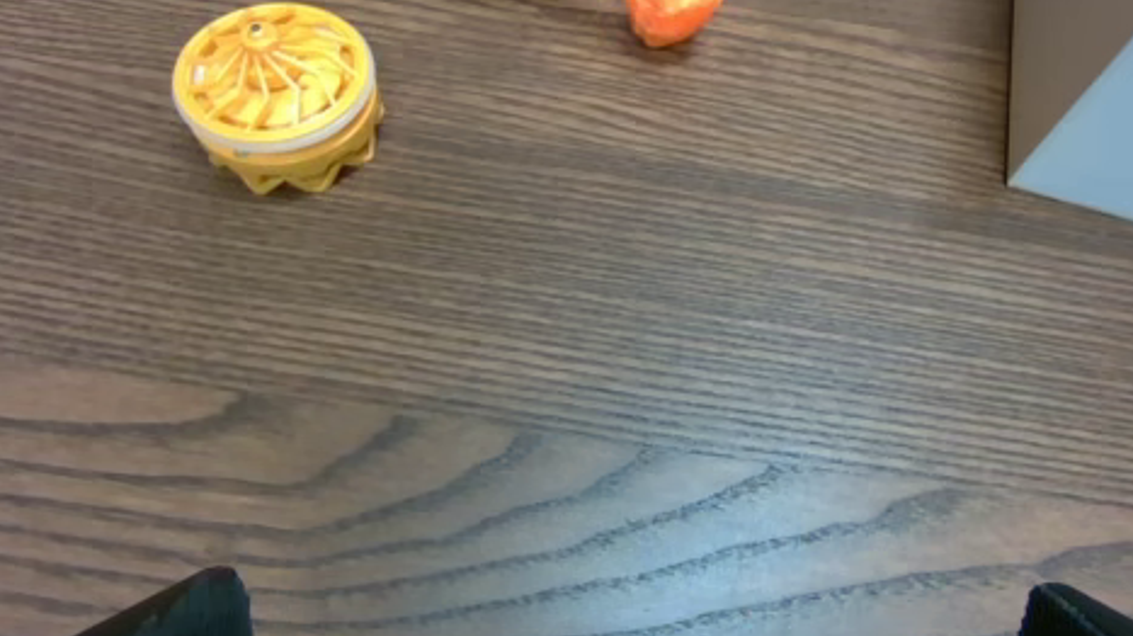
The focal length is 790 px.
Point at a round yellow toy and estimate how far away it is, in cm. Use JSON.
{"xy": [277, 98], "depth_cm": 20.2}
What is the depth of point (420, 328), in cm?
20.6
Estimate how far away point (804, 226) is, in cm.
23.5
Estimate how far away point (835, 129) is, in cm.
25.3
